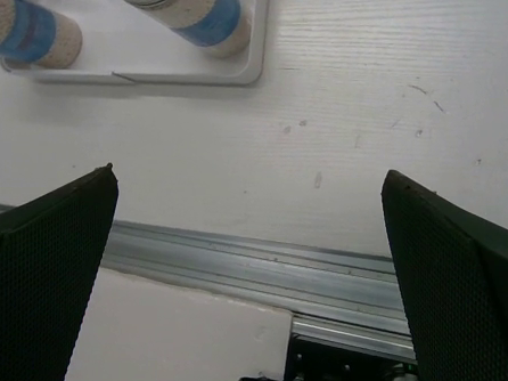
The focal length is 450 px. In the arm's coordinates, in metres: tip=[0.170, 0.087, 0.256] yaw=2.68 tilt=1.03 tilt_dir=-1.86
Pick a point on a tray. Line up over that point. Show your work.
Tray: pixel (128, 49)
Going straight down, the gripper lands at: (338, 182)
Offset right in the picture ≈ -0.209 m
Offset up in the picture ≈ 0.131 m
Picture right, in the arm's axes = (cos(yaw), sin(yaw)) = (cos(2.68), sin(2.68)) = (-0.895, 0.445)
Picture up, in the arm's axes = (-sin(yaw), cos(yaw)) = (-0.445, -0.895)
Move = offset right × picture right + offset up × picture up = -0.209 × (-0.895, 0.445) + 0.131 × (-0.445, -0.895) = (0.129, -0.210) m
Goal = tip + move = (0.170, 0.087) + (0.129, -0.210) = (0.299, -0.123) m
Length of the move = √(0.129² + (-0.210)²) = 0.246 m
Lined up already (within 0.02 m)? 0.246 ≥ 0.02, so no
